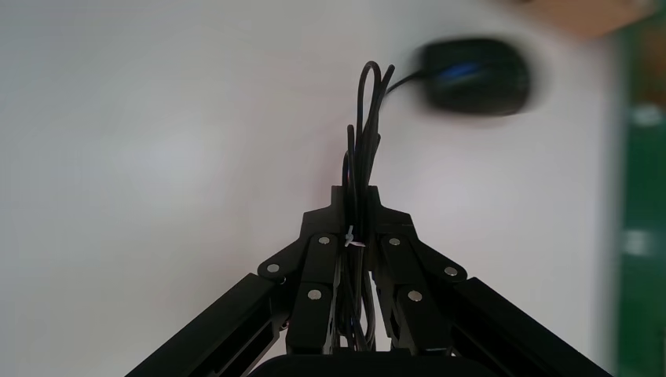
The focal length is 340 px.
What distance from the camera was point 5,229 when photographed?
184 mm

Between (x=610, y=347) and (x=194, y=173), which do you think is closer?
(x=194, y=173)

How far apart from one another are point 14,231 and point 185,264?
0.090 m

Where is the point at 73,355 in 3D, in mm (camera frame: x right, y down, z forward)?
(-143, 89, 185)

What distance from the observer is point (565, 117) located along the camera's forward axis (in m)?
0.303

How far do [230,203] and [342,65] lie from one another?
123mm

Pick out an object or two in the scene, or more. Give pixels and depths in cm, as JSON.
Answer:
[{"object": "mouse", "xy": [474, 76], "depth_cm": 24.5}]

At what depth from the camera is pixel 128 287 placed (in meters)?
0.195

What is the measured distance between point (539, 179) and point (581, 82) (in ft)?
0.351

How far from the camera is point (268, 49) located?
8.98 inches

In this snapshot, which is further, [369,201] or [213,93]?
[213,93]

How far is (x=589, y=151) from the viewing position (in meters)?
0.306

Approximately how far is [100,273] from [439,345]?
0.641 ft

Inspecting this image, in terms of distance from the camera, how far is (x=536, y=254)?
279 millimetres

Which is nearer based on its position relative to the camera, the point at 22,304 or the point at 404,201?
the point at 22,304

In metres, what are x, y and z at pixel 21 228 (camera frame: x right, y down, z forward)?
(-0.172, 0.020, 0.186)

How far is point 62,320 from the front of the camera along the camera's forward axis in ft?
0.607

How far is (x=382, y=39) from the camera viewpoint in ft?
0.827
